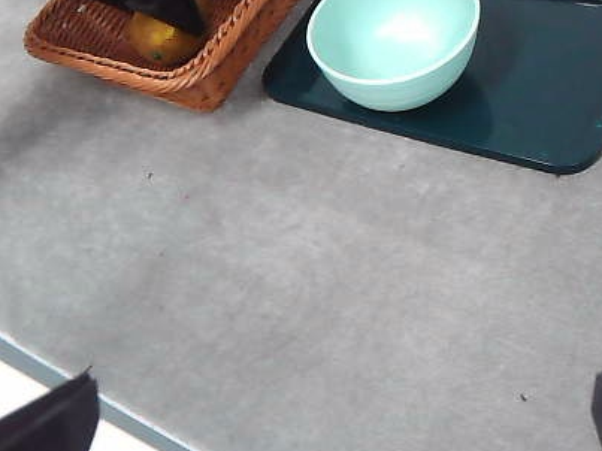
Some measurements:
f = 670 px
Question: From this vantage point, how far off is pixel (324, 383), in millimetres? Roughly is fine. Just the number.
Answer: 395

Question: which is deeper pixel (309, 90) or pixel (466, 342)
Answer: pixel (309, 90)

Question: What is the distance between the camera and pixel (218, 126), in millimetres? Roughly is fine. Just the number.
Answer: 541

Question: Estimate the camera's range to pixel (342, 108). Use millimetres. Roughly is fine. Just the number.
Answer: 507

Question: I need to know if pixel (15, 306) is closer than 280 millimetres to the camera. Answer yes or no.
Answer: no

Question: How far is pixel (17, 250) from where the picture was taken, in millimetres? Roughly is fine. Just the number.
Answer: 528

